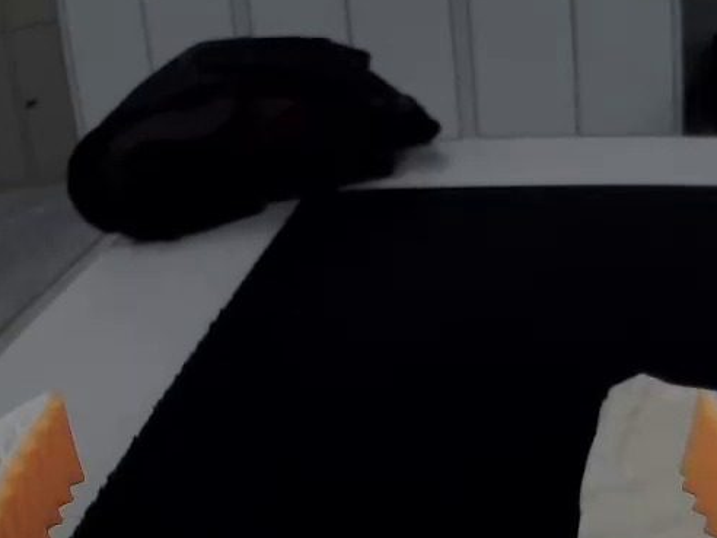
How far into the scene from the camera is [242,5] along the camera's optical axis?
11.353 feet

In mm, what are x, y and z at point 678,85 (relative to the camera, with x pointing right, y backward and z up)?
(1410, -3237, 824)

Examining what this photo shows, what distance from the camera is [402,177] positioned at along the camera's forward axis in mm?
985

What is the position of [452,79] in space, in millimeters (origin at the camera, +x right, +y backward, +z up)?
(410, -3451, 838)

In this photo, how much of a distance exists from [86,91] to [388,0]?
5.262ft

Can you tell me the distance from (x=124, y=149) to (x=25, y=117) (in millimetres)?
3473

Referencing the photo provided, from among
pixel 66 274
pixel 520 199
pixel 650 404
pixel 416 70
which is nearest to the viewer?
pixel 650 404

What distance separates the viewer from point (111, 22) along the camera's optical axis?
3595 mm

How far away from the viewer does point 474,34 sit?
3.339 meters

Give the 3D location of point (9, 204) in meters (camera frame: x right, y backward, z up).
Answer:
(-1.887, -3.931, 0.353)

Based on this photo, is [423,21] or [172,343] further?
[423,21]

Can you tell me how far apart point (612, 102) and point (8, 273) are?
2693mm

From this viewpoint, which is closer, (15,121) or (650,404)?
(650,404)

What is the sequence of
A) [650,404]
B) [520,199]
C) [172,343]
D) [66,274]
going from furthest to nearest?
[66,274], [520,199], [172,343], [650,404]

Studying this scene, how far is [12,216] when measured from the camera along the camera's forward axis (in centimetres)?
372.4

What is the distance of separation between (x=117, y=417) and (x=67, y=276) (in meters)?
2.523

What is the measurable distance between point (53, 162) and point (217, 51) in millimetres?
3300

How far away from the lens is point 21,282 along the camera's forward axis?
288.4 cm

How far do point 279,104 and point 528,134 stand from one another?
9.140 ft

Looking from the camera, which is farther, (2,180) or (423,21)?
(2,180)

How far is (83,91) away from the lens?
12.447ft

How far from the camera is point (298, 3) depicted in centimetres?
341.9

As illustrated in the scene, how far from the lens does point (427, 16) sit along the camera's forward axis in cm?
334.0
